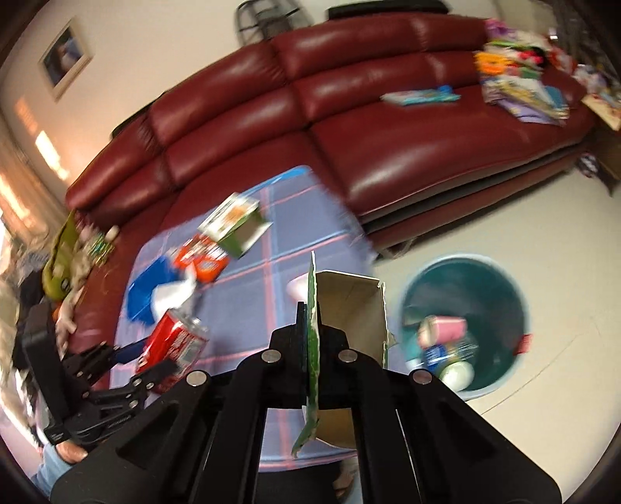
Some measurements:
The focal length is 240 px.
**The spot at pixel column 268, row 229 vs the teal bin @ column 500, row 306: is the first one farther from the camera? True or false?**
True

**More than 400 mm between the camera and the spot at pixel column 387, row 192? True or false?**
True

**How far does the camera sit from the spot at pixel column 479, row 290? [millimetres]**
Looks like 346 mm.

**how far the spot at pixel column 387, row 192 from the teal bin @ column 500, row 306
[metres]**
I get 0.390 m.

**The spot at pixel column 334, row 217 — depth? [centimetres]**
Maybe 41.7 cm.

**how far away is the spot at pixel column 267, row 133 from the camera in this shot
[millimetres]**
952 mm.

